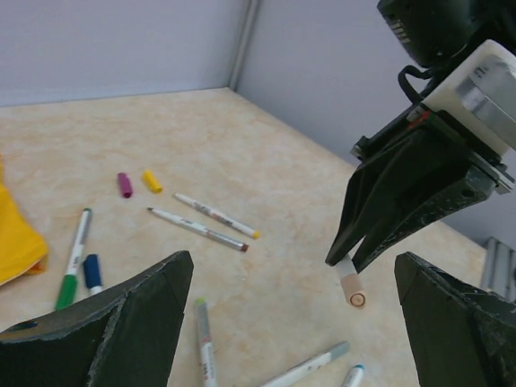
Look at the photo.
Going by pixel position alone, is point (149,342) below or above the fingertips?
below
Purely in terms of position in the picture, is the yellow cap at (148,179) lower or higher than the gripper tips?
higher
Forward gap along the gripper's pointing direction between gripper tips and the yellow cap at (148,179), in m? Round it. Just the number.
0.26
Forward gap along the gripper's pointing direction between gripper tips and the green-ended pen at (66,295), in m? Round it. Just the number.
0.06
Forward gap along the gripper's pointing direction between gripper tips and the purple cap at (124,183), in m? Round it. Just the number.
0.24
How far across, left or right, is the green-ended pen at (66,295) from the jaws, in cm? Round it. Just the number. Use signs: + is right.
-20
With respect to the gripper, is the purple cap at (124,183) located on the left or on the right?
left
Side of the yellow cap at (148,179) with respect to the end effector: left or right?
left
